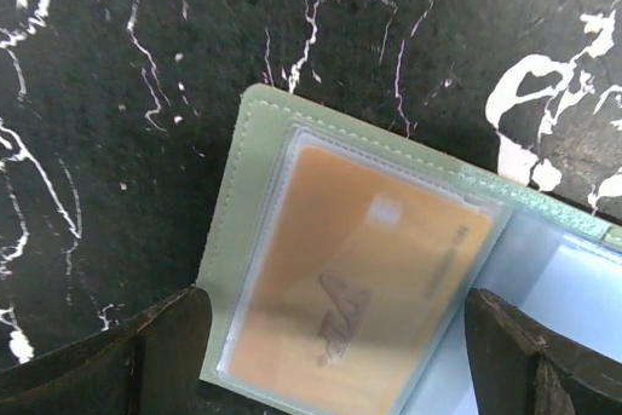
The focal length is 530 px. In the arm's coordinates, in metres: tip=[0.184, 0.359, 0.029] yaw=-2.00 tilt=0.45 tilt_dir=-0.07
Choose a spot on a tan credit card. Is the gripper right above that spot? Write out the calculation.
Tan credit card: at (376, 242)
Spot straight below the gripper: (340, 284)
Error right in the picture ≈ 0.011 m
Error up in the picture ≈ 0.014 m
Picture right, in the arm's axes = (cos(yaw), sin(yaw)) = (cos(-2.00), sin(-2.00)) = (-0.416, -0.909)
Picture up, in the arm's axes = (-sin(yaw), cos(yaw)) = (0.909, -0.416)
Move = error right · picture right + error up · picture up = 0.011 · (-0.416, -0.909) + 0.014 · (0.909, -0.416) = (0.008, -0.016) m
Target = tip + move = (0.184, 0.359) + (0.008, -0.016) = (0.192, 0.343) m
Length of the move = √(0.008² + (-0.016)²) = 0.018 m
Lined up (within 0.02 m)? 0.018 < 0.02, so yes
